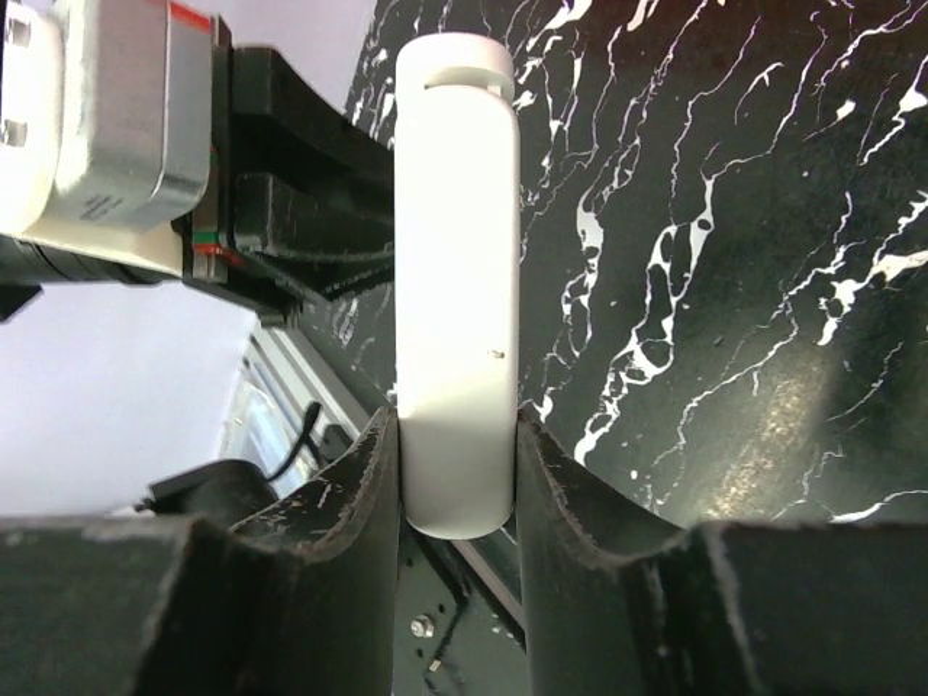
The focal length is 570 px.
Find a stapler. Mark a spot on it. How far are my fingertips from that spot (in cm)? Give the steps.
Where the fingertips would meet: at (462, 428), depth ≈ 14.9 cm
Stapler: at (454, 276), depth ≈ 12.1 cm
Forward = object depth - fingertip depth = 12.1 - 14.9 = -2.8 cm
Right of the fingertips ≈ -0.1 cm
Down from the fingertips ≈ -3.6 cm
Total distance = √(forward² + right² + down²) = √((-2.8)² + (-0.1)² + (-3.6)²) = 4.6 cm
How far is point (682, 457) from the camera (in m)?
0.257
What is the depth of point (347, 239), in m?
0.193
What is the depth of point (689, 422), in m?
0.256
